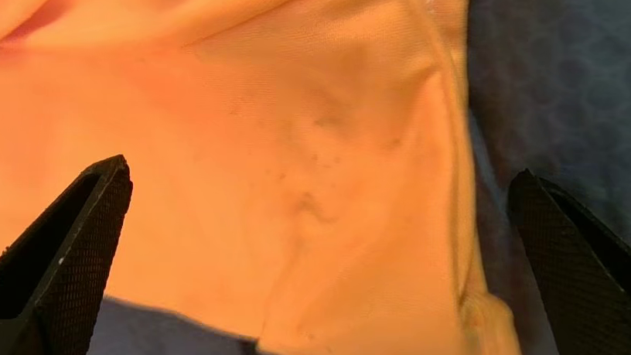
The camera is separated from pixel (1, 87) by 19.6cm.
In camera coordinates, pixel (213, 79) has a depth of 14.8cm.
Pixel (407, 177) lies at roughly 12.7cm from the camera.
Seen from the camera, pixel (414, 353) lies at a depth of 12.3cm.
